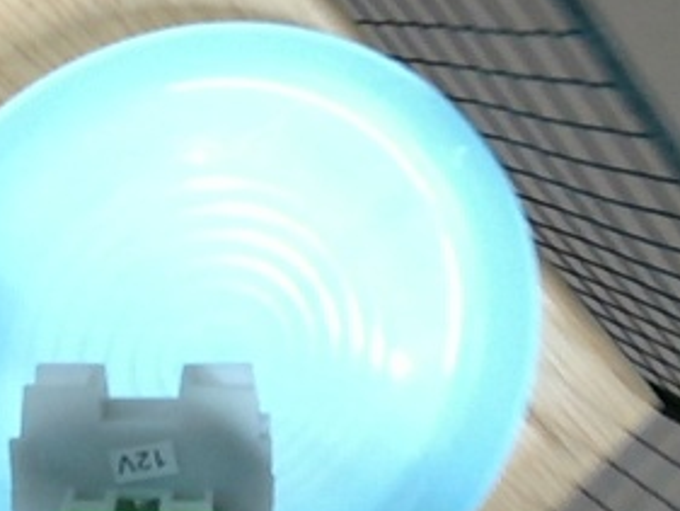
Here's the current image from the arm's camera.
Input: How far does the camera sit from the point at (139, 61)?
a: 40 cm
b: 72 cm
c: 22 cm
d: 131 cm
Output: c
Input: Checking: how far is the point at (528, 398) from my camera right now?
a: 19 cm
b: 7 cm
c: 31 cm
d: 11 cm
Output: c
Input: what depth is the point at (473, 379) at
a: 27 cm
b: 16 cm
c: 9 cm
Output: a
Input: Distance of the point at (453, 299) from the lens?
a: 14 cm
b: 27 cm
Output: b
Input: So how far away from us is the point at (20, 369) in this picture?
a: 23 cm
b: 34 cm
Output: a
